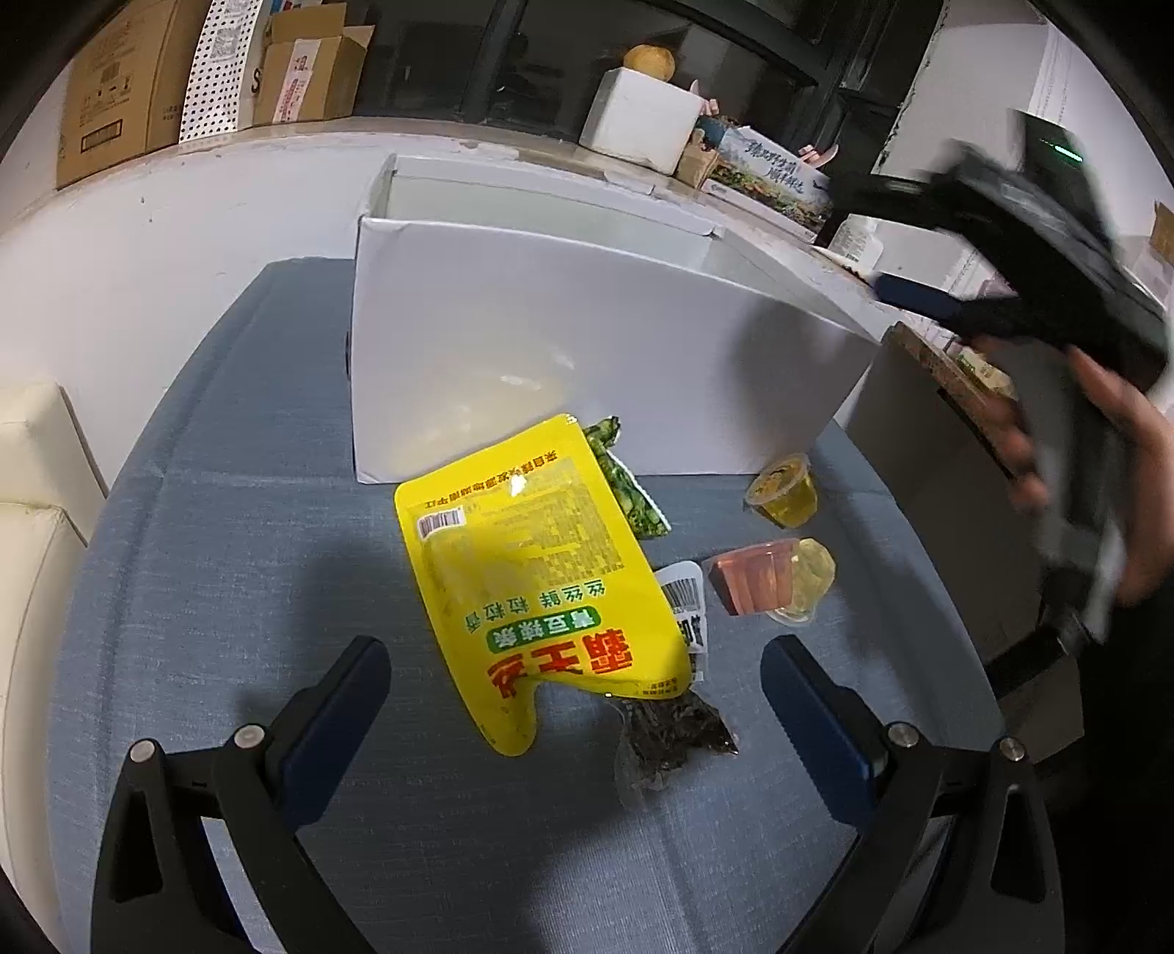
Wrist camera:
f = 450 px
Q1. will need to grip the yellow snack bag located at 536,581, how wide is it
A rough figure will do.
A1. 8cm

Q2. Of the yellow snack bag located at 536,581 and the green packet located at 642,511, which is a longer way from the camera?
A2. The green packet

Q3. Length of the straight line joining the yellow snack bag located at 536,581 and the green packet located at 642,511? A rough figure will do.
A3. 7cm

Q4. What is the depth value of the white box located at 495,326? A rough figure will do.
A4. 15cm

